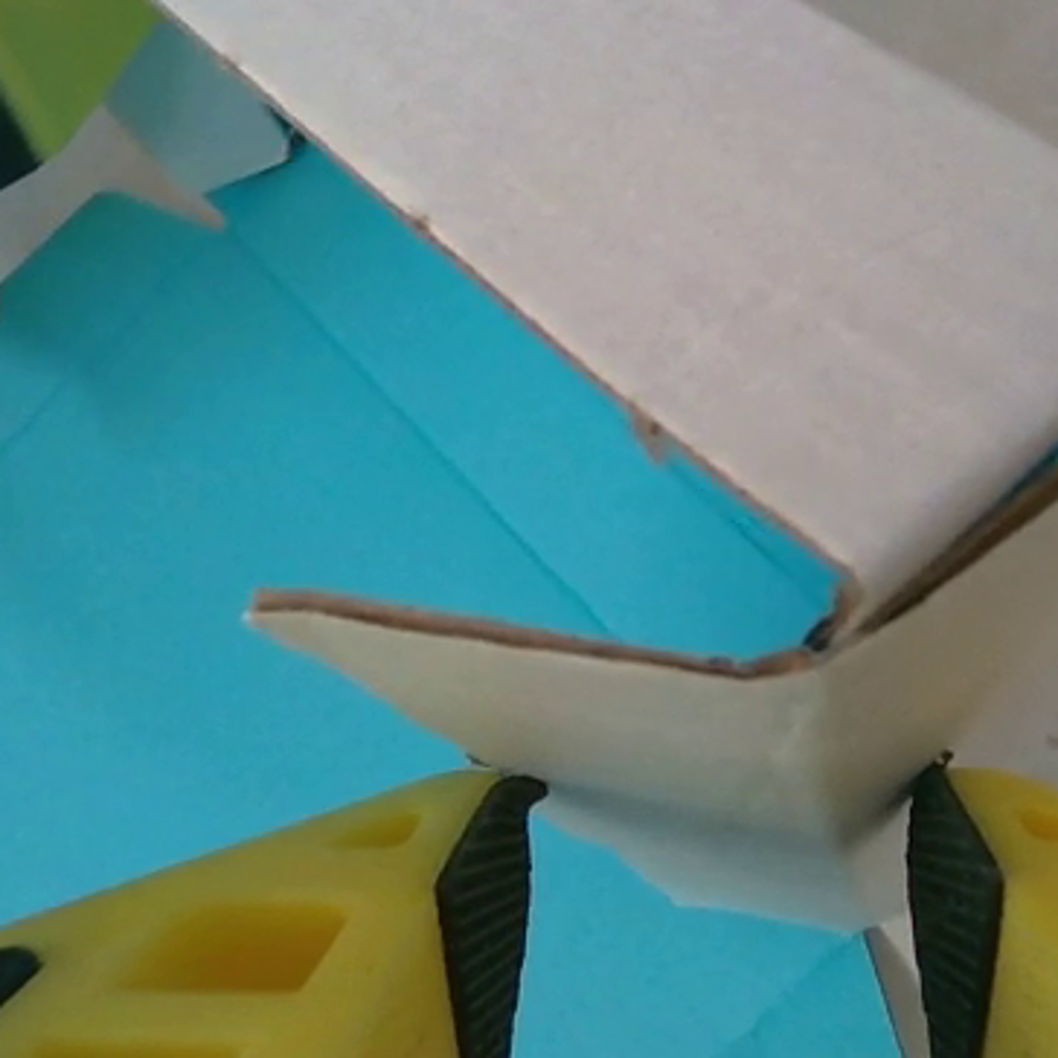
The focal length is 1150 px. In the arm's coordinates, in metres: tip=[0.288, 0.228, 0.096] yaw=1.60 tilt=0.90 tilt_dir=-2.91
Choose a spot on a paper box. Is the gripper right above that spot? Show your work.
Paper box: at (902, 350)
Going straight down, the gripper lands at: (716, 829)
Gap right in the image ≈ 0.021 m
Gap up in the image ≈ 0.023 m
Image right, in the arm's axes = (cos(yaw), sin(yaw)) = (cos(1.60), sin(1.60)) = (-0.029, 1.000)
Image up, in the arm's axes = (-sin(yaw), cos(yaw)) = (-1.000, -0.029)
Move = gap right * image right + gap up * image up = 0.021 * (-0.029, 1.000) + 0.023 * (-1.000, -0.029) = (-0.024, 0.020) m
Target = tip + move = (0.288, 0.228) + (-0.024, 0.020) = (0.264, 0.248) m
Distance to move = sqrt((-0.024)^2 + 0.020^2) = 0.031 m
Lined up (within 0.02 m)? 0.031 >= 0.02, so no
